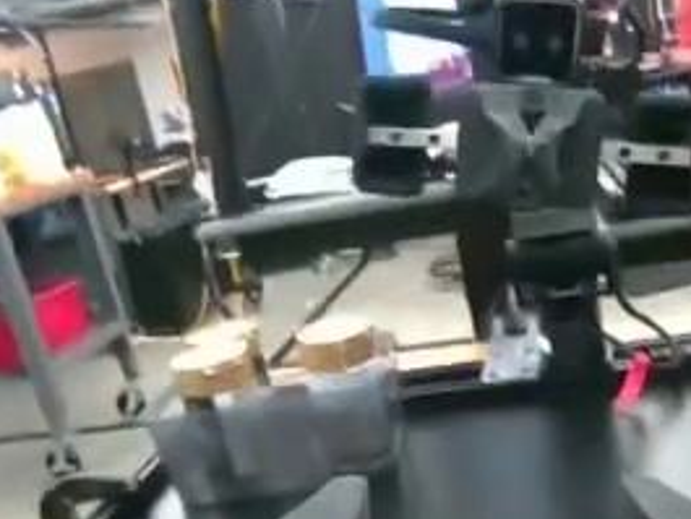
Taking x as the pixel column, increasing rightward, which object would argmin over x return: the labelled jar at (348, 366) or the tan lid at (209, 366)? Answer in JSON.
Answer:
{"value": "the tan lid"}
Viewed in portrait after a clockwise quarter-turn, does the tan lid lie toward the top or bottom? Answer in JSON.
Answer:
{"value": "top"}
